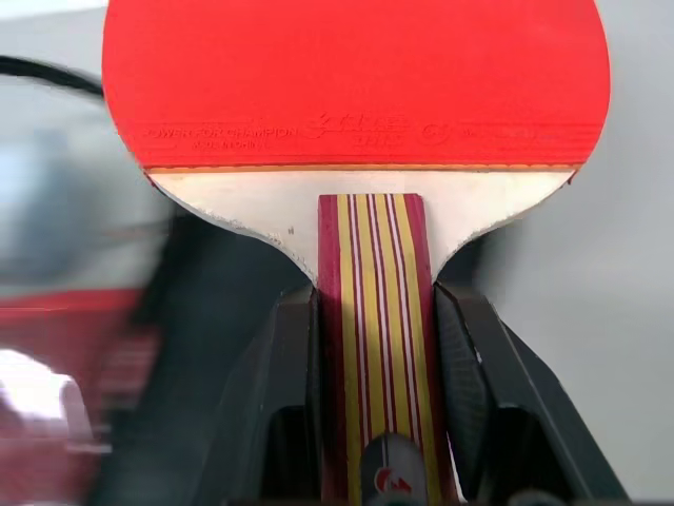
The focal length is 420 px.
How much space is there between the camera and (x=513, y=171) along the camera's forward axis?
0.110 metres

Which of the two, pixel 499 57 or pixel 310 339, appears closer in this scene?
pixel 310 339

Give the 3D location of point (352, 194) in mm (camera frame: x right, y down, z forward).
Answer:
(5, -14, 102)

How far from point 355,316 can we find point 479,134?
6.5 cm

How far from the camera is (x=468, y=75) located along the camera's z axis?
0.115 metres

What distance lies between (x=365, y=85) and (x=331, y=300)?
63 millimetres

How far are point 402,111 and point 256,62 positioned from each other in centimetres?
4.2

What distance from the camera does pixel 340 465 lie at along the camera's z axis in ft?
0.238

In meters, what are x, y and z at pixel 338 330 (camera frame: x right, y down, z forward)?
(0.001, 0.015, 0.081)

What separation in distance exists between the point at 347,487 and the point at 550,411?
0.036 metres

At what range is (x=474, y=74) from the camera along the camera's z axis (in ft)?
0.377

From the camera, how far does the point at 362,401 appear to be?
7.5cm

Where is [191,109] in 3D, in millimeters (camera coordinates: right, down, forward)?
(-38, -39, 111)

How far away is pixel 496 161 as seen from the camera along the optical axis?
0.111 m

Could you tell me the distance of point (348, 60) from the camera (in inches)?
4.51

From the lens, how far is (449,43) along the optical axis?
0.116 meters

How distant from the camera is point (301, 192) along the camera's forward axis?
0.105 m

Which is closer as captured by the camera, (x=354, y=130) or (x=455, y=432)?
(x=455, y=432)

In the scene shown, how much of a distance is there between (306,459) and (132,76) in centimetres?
10.6
